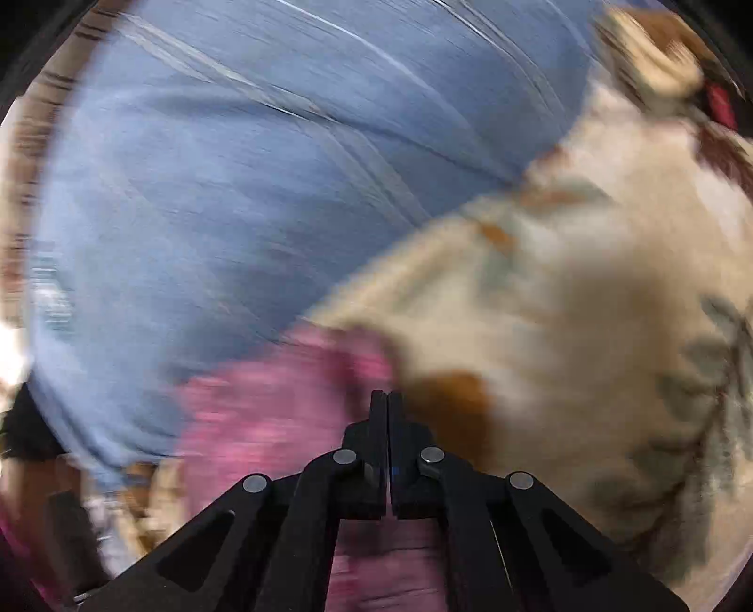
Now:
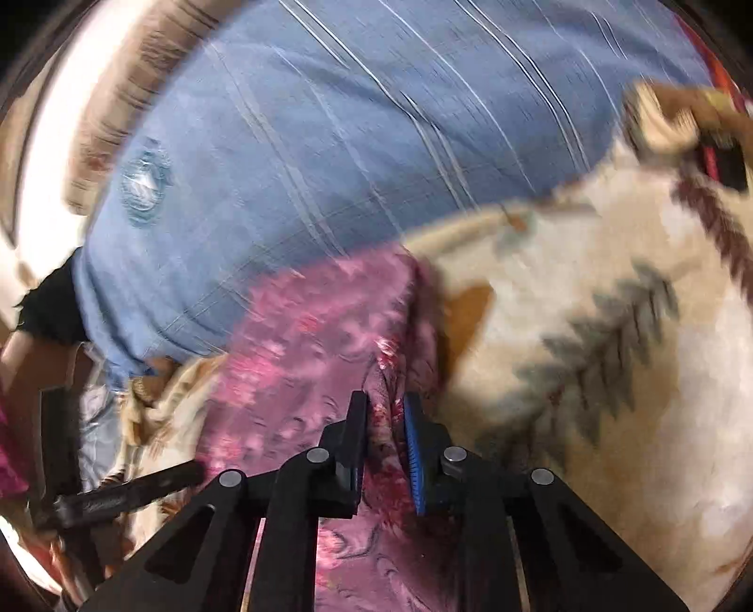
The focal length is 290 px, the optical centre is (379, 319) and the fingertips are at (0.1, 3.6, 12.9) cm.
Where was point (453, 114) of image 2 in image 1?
[364, 96]
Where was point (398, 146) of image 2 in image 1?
[296, 170]
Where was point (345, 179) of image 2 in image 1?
[239, 238]
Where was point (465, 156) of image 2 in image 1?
[396, 154]
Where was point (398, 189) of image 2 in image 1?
[312, 231]
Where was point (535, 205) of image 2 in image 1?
[513, 201]
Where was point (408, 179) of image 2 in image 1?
[322, 214]
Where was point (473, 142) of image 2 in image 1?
[402, 130]
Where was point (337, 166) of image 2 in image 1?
[223, 223]
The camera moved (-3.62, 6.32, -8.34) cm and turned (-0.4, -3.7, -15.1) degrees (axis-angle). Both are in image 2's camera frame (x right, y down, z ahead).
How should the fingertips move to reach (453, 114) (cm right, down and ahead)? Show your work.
Match in image 1: (364, 96)
Lens distortion: too large to triangulate
Depth by eye: about 22.6 cm
Right of the camera: about 7.3 cm
Down from the camera: about -20.3 cm
From the fingertips = (right, down, depth) - fingertips = (7.3, -20.3, 22.6) - (0.1, 3.6, 12.9) = (7.2, -23.9, 9.7) cm
Between the fingers? no
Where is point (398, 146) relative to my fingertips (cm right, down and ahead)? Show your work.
Match in image 1: (296, 170)
Lens distortion: too large to triangulate
Depth by eye: about 25.2 cm
Right of the camera: about 1.9 cm
Down from the camera: about -17.3 cm
From the fingertips = (right, down, depth) - fingertips = (1.9, -17.3, 25.2) - (0.1, 3.6, 12.9) = (1.8, -20.9, 12.3) cm
Between the fingers? no
